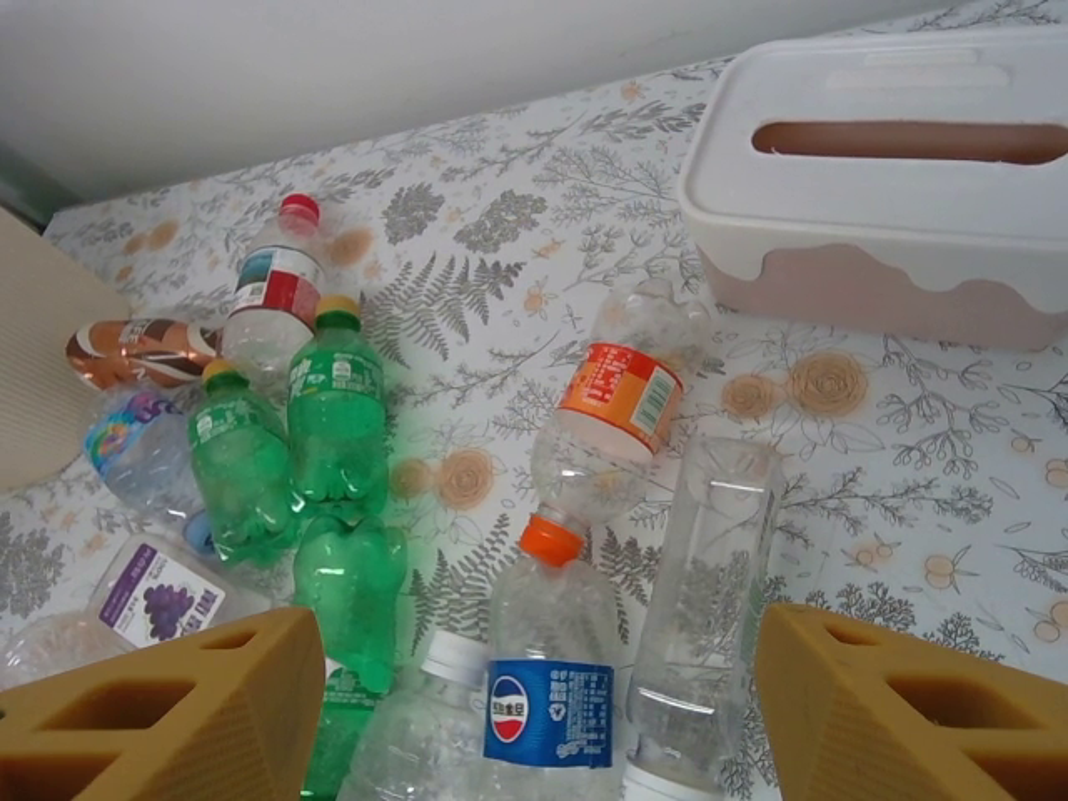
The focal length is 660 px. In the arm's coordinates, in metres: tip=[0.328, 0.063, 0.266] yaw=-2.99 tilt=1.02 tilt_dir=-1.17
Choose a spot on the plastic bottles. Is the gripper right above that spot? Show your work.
Plastic bottles: at (336, 426)
Where the gripper would land: (730, 721)
Error right in the image ≈ -0.211 m
Error up in the image ≈ 0.168 m
Image right, in the arm's axes = (cos(yaw), sin(yaw)) = (cos(-2.99), sin(-2.99)) = (-0.989, -0.151)
Image up, in the arm's axes = (-sin(yaw), cos(yaw)) = (0.151, -0.989)
Move = error right * image right + error up * image up = -0.211 * (-0.989, -0.151) + 0.168 * (0.151, -0.989) = (0.234, -0.134) m
New position = tip + move = (0.328, 0.063) + (0.234, -0.134) = (0.562, -0.071) m
Length of the move = sqrt(0.234^2 + (-0.134)^2) = 0.270 m
Lined up (within 0.02 m)? 0.270 >= 0.02, so no
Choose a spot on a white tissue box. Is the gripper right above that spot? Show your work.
White tissue box: at (885, 186)
Where the gripper would land: (730, 721)
Error right in the image ≈ 0.104 m
Error up in the image ≈ 0.212 m
Image right, in the arm's axes = (cos(yaw), sin(yaw)) = (cos(-2.99), sin(-2.99)) = (-0.989, -0.151)
Image up, in the arm's axes = (-sin(yaw), cos(yaw)) = (0.151, -0.989)
Move = error right * image right + error up * image up = 0.104 * (-0.989, -0.151) + 0.212 * (0.151, -0.989) = (-0.071, -0.225) m
New position = tip + move = (0.328, 0.063) + (-0.071, -0.225) = (0.257, -0.162) m
Length of the move = sqrt((-0.071)^2 + (-0.225)^2) = 0.236 m
Lined up (within 0.02 m)? 0.236 >= 0.02, so no
